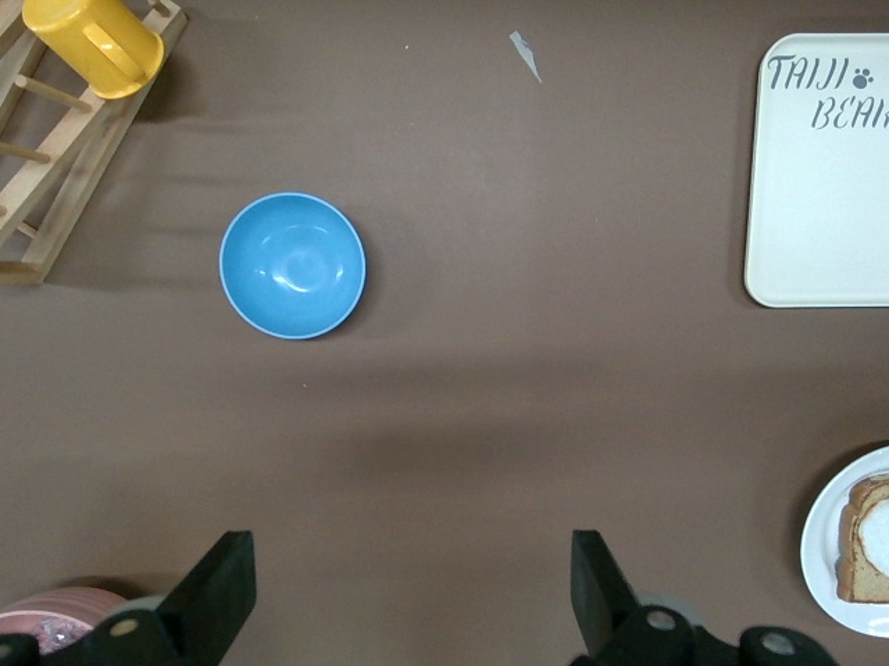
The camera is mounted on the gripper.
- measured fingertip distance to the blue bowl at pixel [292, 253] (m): 0.425
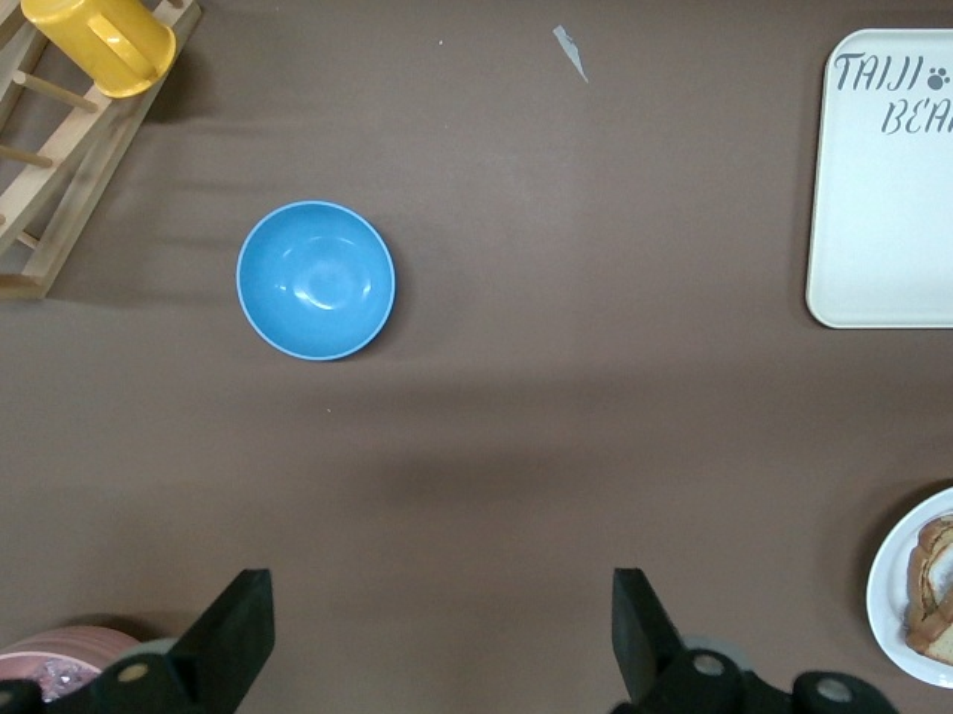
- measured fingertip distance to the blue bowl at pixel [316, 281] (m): 0.417
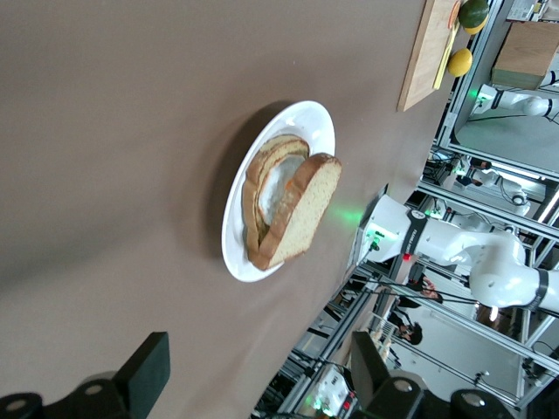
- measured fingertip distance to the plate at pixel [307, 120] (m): 0.284
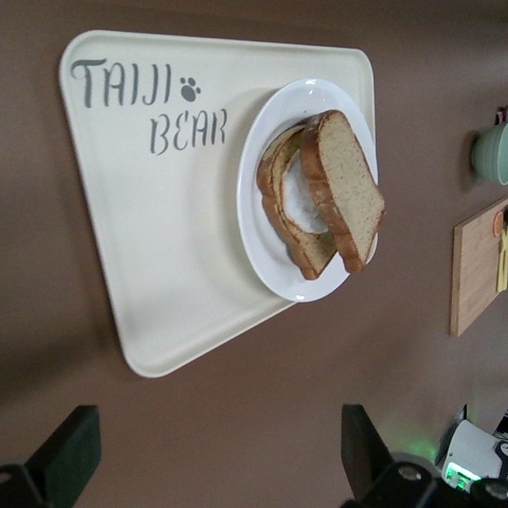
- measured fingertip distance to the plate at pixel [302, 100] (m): 0.347
